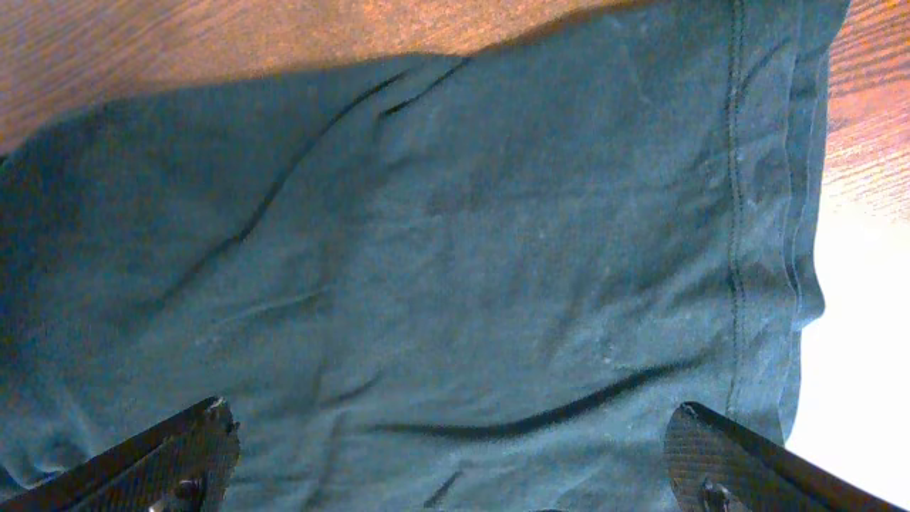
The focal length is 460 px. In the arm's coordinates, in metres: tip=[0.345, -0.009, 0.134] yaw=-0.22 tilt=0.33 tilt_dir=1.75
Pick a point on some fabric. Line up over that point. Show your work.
Fabric: at (457, 255)
Going straight down, the gripper lands at: (489, 287)
Offset right in the picture ~ -0.016 m
Offset up in the picture ~ 0.016 m
Picture right, in the arm's axes = (cos(yaw), sin(yaw)) = (cos(-0.22), sin(-0.22)) = (0.976, -0.218)
Picture up, in the arm's axes = (-sin(yaw), cos(yaw)) = (0.218, 0.976)
Move = offset right * picture right + offset up * picture up = -0.016 * (0.976, -0.218) + 0.016 * (0.218, 0.976) = (-0.012, 0.019) m
Goal = tip + move = (0.345, -0.009) + (-0.012, 0.019) = (0.333, 0.010) m
Length of the move = sqrt((-0.012)**2 + 0.019**2) = 0.022 m
Lined up before the move (within 0.02 m)? 0.022 >= 0.02, so no
